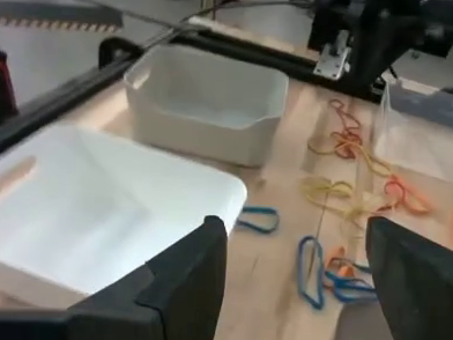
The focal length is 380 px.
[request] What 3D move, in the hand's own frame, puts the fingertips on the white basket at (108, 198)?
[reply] 170 mm to the left / 104 mm down / 249 mm forward
